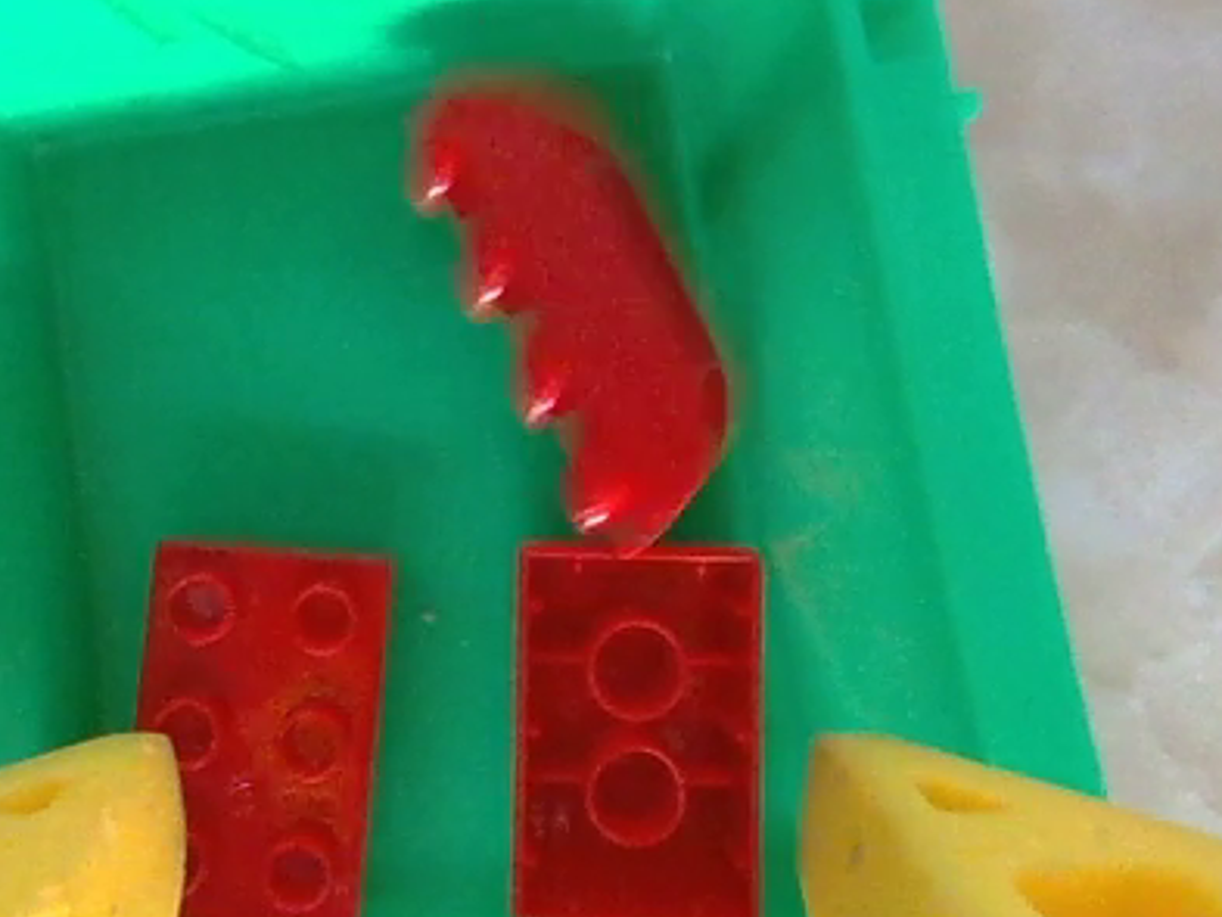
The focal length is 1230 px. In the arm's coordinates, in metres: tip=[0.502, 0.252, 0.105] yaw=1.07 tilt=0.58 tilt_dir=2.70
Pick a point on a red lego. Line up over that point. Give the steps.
Red lego: pixel (642, 651)
Going straight down, the gripper lands at: (509, 673)
Gap right in the picture ≈ 0.018 m
Gap up in the picture ≈ 0.003 m
Picture right, in the arm's axes = (cos(yaw), sin(yaw)) = (cos(1.07), sin(1.07)) = (0.480, 0.877)
Picture up, in the arm's axes = (-sin(yaw), cos(yaw)) = (-0.877, 0.480)
Move = gap right × picture right + gap up × picture up = 0.018 × (0.480, 0.877) + 0.003 × (-0.877, 0.480) = (0.006, 0.017) m
Goal = tip + move = (0.502, 0.252) + (0.006, 0.017) = (0.508, 0.269) m
Length of the move = √(0.006² + 0.017²) = 0.018 m
Lined up already (within 0.02 m)? 0.018 < 0.02, so yes
